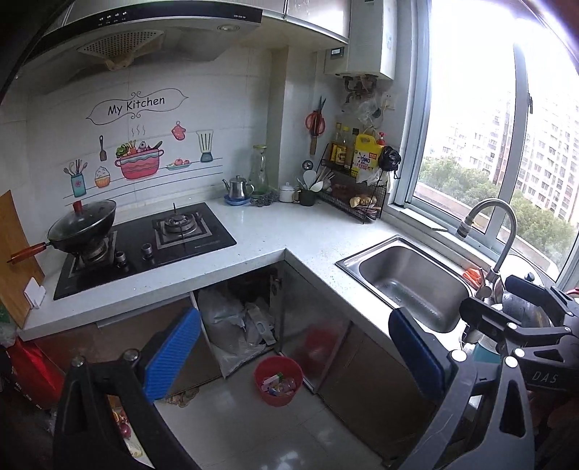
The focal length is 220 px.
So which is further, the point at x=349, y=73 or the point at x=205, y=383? The point at x=205, y=383.
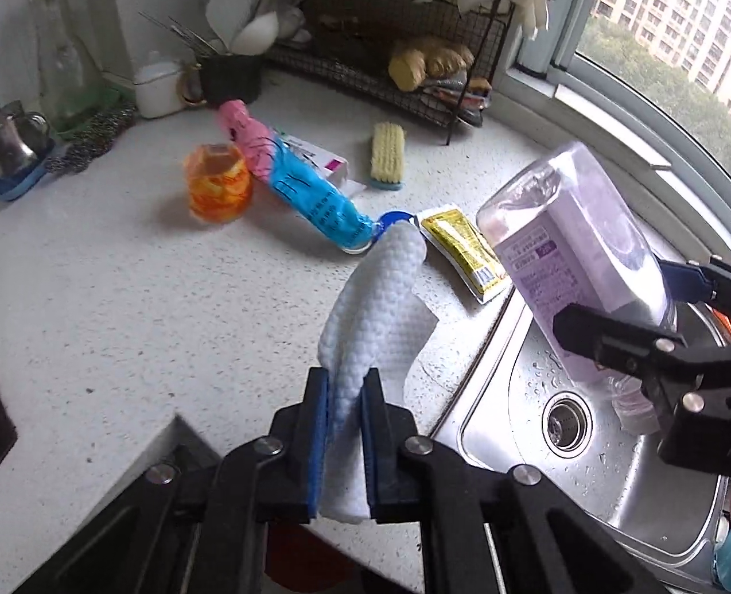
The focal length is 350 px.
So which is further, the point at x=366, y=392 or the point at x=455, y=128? The point at x=455, y=128.
